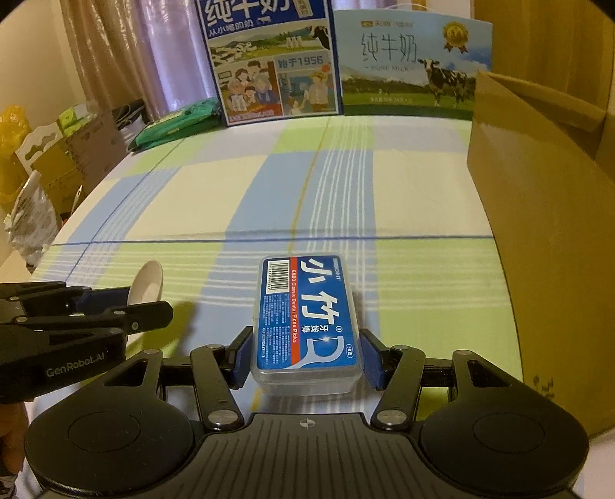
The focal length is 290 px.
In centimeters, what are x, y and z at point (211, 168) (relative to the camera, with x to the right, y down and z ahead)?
(-14.0, -14.2, 38.7)

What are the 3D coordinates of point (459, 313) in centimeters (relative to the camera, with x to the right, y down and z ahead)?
(11.0, 3.5, 18.7)

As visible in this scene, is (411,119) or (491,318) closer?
(491,318)

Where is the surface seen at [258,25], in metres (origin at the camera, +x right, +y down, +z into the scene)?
(-0.082, -0.396, 0.344)

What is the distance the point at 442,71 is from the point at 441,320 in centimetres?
42.8

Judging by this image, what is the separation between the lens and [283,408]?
157 millimetres

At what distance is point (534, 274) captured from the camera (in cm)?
14.5

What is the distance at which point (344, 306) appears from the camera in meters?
0.138

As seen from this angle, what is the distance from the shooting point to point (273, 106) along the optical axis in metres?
0.464

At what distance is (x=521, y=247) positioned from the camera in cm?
16.7

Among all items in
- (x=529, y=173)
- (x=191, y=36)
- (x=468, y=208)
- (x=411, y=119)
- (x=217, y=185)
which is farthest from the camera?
(x=191, y=36)

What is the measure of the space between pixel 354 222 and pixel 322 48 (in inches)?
13.22

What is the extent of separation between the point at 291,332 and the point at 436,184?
25.6cm

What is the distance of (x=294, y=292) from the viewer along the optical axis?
0.474 feet

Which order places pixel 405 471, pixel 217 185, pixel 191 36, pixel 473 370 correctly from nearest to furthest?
pixel 405 471
pixel 473 370
pixel 217 185
pixel 191 36

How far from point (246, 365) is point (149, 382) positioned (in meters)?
0.050

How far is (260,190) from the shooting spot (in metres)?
0.325

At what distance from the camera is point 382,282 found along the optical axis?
0.216 meters

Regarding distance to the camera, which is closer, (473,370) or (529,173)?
(473,370)

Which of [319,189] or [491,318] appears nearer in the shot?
[491,318]

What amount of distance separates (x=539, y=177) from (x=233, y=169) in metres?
0.354

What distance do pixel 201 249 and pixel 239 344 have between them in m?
0.183

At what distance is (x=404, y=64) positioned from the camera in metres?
0.370
